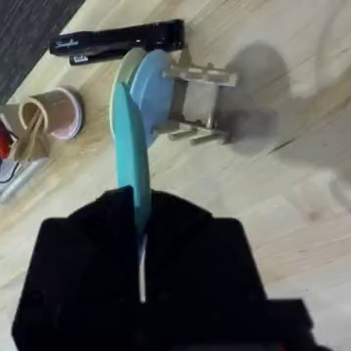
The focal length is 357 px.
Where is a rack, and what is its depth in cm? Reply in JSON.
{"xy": [200, 97], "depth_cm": 43.8}
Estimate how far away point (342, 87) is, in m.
0.355
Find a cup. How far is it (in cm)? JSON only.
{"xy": [53, 115], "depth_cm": 50.6}
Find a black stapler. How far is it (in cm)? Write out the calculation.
Location: (118, 41)
Endpoints: (49, 52), (184, 35)
Size in the image = sqrt((184 - 49)^2 + (52 - 35)^2) = 136 px
Actual size: about 18.1 cm
Distance from the camera = focal length * actual size / size in the image = 357 * 18.1 / 136 = 47.5 cm
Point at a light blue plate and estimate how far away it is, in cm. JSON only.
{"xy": [153, 83], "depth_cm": 37.4}
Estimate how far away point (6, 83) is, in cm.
212.4
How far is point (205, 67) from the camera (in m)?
0.421
